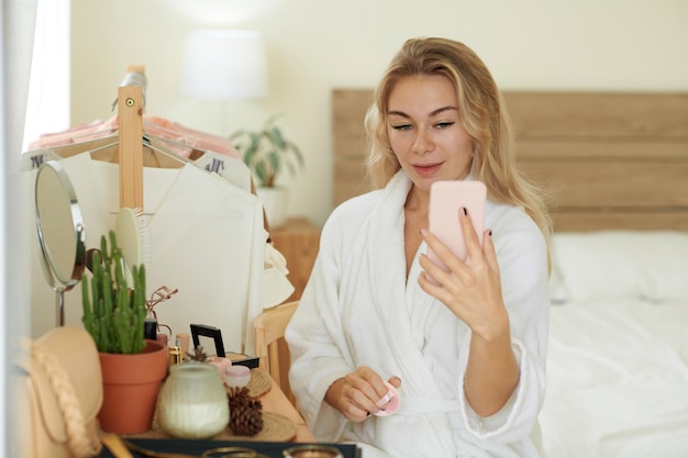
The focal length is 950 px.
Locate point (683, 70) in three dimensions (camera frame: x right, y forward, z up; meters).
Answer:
(1.47, 4.11, 0.69)

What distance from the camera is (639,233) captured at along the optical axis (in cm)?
387

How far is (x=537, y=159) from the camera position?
402 centimetres

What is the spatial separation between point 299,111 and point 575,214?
1.25 metres

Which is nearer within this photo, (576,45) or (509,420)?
(509,420)

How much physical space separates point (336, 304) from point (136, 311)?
70 cm

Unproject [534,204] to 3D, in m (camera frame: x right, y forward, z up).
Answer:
(0.36, 1.77, 0.05)

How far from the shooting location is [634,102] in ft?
13.2

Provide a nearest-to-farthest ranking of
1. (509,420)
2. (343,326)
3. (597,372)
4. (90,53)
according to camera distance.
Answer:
(509,420) < (343,326) < (597,372) < (90,53)

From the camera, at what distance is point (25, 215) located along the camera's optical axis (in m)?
0.97

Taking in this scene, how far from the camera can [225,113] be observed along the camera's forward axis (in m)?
3.87

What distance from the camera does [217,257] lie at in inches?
75.4

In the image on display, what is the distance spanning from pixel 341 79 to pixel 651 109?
1.33 meters

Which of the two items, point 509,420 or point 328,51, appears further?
point 328,51

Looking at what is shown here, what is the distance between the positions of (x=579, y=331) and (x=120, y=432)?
2.28m

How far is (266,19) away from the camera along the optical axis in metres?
3.84

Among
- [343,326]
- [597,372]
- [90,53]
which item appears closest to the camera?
[343,326]

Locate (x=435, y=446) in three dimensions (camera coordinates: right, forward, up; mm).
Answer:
(157, 1618, -372)

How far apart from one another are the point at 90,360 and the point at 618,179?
11.1 feet

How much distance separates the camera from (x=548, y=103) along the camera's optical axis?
3.97m

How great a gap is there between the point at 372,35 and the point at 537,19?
710 millimetres

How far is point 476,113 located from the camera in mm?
1673

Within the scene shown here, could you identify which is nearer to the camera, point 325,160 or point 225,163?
point 225,163
